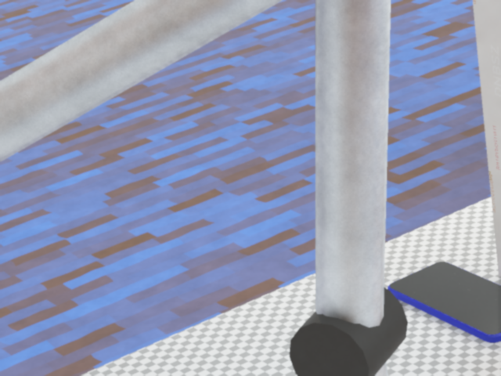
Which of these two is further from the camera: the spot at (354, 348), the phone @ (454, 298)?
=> phone @ (454, 298)
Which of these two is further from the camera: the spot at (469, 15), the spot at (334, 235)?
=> spot at (469, 15)
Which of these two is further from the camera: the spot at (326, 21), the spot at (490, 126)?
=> spot at (490, 126)
